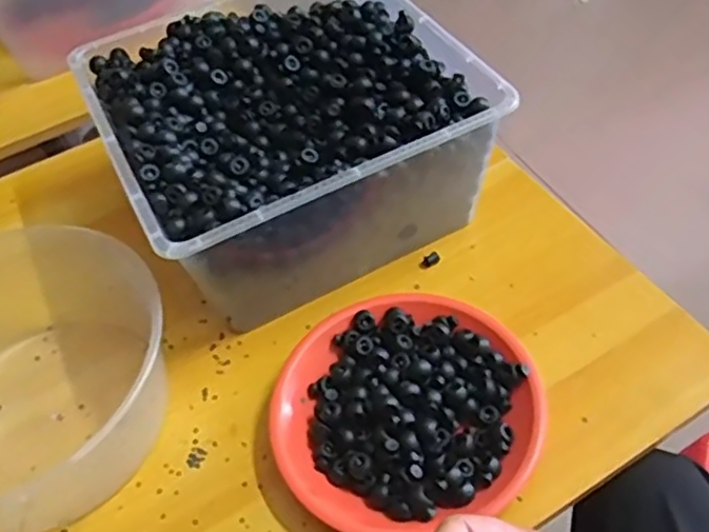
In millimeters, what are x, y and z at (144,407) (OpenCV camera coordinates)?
(-165, 111, 564)

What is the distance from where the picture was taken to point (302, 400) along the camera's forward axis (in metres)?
0.539

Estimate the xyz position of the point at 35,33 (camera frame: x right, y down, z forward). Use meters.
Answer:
(-0.389, -0.285, 0.865)

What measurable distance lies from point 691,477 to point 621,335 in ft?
0.378

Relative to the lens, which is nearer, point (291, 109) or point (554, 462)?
point (554, 462)

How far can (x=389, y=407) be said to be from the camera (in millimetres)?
504

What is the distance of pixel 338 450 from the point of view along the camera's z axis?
0.507 meters

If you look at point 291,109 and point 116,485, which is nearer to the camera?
point 116,485

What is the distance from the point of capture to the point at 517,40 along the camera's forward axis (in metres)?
1.551

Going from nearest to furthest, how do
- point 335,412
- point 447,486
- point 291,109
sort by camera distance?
point 447,486 → point 335,412 → point 291,109

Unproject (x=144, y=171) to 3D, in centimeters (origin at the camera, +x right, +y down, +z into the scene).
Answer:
(-15.9, -7.3, 53.9)

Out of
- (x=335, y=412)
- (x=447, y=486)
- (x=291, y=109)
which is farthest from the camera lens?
(x=291, y=109)

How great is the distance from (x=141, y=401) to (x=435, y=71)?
367 millimetres

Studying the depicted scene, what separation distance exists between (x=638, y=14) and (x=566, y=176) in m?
0.540

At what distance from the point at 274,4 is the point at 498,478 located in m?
0.491

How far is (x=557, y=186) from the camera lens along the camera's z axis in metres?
1.307

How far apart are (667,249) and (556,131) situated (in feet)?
1.156

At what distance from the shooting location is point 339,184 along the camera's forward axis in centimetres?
50.3

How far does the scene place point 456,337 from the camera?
1.788 ft

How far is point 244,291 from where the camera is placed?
564 mm

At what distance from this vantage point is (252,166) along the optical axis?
0.573 m

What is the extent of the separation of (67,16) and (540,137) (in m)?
0.864
